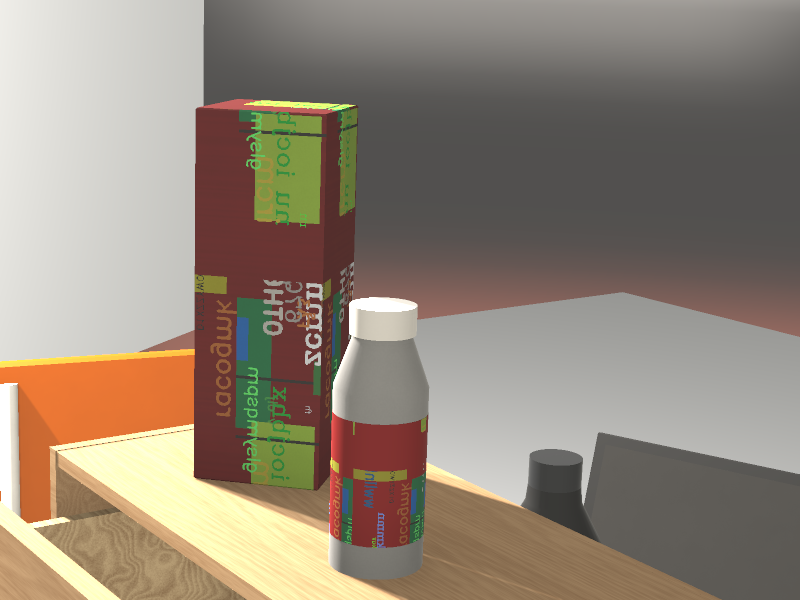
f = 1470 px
Prompt: How far off is the box seen at 271,286 from whoever took this picture?
Response: about 74.9 centimeters

Prompt: How far off is the bottle seen at 379,444 from whoever took this picture?
Response: about 64.1 centimeters

Prompt: How far off is the point at 730,588 from whoever took this picture?
Response: about 114.7 centimeters

Prompt: How far off is the point at 243,494 from whoever took this picture?
Response: about 75.7 centimeters

Prompt: How far off is the point at 26,590 from whoever took this picture?
Response: about 71.3 centimeters

Prompt: How far off is the point at 430,453 from whoever took this picture?
Response: about 457.1 centimeters

Prompt: How much distance separates the camera from the point at 755,588?
Response: about 113.7 centimeters

Prompt: What's the z-distance of the point at 559,503 from the camera?
Response: about 81.7 centimeters

